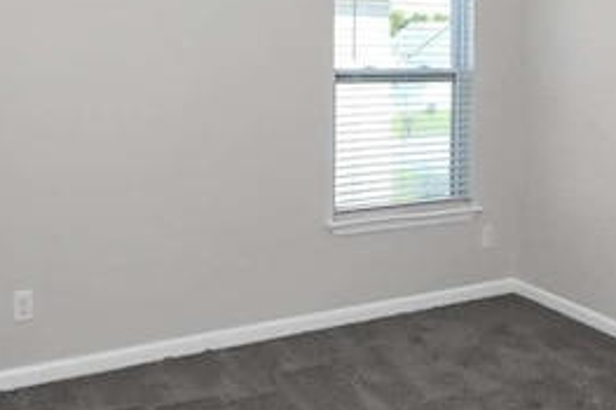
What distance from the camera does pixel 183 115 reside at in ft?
11.5

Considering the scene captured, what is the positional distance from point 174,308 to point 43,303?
0.57 metres

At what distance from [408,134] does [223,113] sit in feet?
3.54

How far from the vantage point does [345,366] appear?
3553mm

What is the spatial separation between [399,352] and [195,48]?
1686 mm

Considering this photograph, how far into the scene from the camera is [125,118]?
3.40 meters

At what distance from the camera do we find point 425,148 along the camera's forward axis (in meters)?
4.20

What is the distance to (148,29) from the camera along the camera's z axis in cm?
337

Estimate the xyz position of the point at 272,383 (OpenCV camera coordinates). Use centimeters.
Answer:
(-14, 73, 341)

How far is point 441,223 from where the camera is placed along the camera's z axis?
4.25 metres

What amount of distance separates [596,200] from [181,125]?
2.08 m

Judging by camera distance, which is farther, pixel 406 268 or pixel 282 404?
pixel 406 268

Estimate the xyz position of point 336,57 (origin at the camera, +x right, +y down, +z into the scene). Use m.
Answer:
(0.14, -0.75, 3.84)

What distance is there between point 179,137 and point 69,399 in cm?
116

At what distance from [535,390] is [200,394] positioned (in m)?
1.37

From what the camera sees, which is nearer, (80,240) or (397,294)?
(80,240)

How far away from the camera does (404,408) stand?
124 inches

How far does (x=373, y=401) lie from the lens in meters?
3.22

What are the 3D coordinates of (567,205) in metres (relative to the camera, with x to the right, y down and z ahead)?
(1.38, -0.01, 4.06)

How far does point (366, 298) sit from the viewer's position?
4.12 m

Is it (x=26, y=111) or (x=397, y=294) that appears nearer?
(x=26, y=111)
